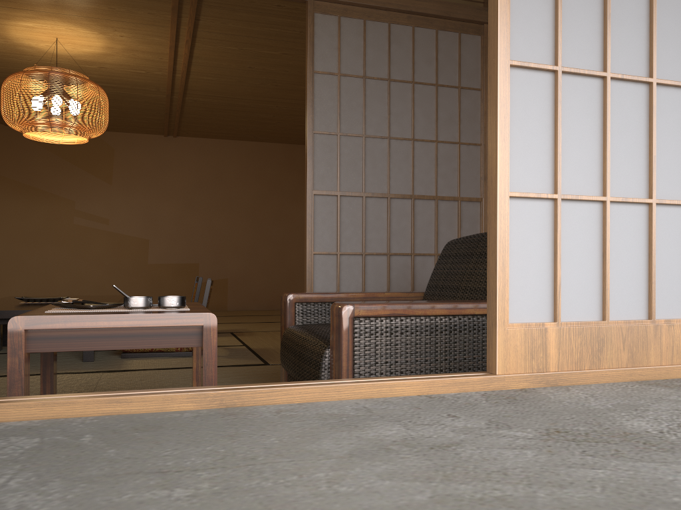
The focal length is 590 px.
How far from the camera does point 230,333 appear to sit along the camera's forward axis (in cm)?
562

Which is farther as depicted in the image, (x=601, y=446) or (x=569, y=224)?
(x=569, y=224)

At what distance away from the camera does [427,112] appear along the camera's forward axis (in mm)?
4078

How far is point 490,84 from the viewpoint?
1.29m

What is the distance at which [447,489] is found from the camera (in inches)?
26.9

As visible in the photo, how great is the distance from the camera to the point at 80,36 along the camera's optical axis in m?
4.79

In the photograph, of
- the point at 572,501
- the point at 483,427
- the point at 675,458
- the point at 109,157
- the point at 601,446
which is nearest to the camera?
the point at 572,501

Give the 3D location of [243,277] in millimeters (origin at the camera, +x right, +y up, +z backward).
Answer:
(-1423, -154, -8672)

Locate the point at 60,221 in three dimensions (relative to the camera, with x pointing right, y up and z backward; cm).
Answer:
(-377, 61, -794)

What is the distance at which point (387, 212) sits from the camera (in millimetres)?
2992

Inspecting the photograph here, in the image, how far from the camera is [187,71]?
5.62 metres

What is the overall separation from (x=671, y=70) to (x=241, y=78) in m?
3.76

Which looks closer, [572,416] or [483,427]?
[483,427]

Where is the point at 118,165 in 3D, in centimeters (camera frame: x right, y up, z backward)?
(-308, 140, -816)

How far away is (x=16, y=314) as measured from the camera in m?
3.68

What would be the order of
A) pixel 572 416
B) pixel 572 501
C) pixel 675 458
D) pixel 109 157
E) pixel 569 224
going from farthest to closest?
pixel 109 157, pixel 569 224, pixel 572 416, pixel 675 458, pixel 572 501

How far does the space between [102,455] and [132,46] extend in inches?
194

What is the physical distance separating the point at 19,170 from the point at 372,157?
6109 millimetres

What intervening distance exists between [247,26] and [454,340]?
3.63m

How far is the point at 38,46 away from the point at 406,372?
4.79m

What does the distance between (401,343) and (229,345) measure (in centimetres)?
323

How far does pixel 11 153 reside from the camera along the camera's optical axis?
306 inches
